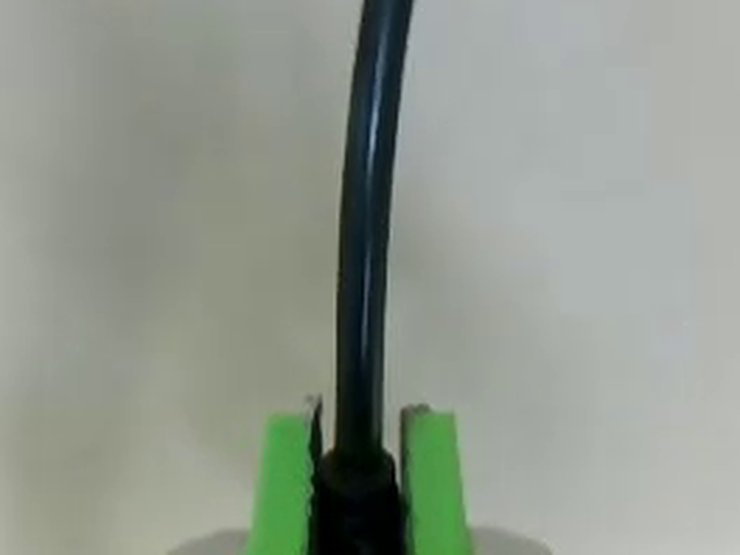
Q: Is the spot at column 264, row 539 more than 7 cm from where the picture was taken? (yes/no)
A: Yes.
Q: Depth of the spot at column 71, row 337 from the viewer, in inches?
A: 8.5 in.
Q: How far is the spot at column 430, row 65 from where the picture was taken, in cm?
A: 21.1 cm.
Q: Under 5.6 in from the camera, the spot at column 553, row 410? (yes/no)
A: No.
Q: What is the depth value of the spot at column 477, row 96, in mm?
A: 215 mm.
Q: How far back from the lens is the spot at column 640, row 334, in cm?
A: 23.6 cm.
